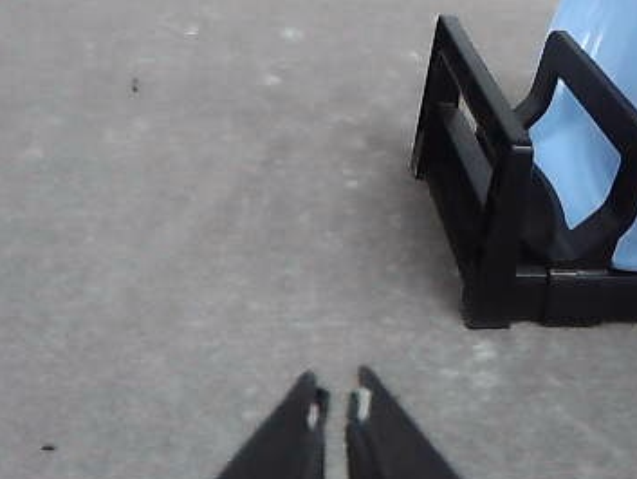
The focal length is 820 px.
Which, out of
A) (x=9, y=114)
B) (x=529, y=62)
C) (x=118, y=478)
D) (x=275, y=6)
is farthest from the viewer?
(x=275, y=6)

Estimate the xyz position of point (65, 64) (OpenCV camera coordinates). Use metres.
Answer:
(-0.146, -0.102, 0.475)

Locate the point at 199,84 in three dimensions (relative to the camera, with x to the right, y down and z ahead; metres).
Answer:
(-0.069, -0.089, 0.469)

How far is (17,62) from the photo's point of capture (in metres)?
0.47

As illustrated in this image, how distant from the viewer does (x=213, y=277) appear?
32.8cm

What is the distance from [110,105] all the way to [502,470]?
282 millimetres

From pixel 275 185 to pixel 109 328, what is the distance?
0.387ft

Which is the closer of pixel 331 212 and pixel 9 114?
pixel 331 212

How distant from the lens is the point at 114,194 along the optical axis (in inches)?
14.56

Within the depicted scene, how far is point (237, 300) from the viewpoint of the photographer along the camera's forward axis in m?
0.32

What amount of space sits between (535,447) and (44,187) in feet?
0.77

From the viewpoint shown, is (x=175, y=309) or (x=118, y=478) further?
(x=175, y=309)

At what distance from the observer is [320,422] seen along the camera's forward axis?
11.0 centimetres

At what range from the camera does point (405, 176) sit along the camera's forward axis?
1.325 ft

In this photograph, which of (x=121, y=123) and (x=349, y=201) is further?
(x=121, y=123)

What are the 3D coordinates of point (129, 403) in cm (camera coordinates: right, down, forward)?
(-6.2, 5.3, 27.2)

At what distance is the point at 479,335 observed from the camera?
12.34 inches

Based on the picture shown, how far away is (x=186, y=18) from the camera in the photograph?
54.6cm

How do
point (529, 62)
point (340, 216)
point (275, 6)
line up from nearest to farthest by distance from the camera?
point (340, 216) < point (529, 62) < point (275, 6)

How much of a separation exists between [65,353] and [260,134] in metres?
0.18

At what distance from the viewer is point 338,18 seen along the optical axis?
570 millimetres

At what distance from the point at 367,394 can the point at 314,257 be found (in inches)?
8.95
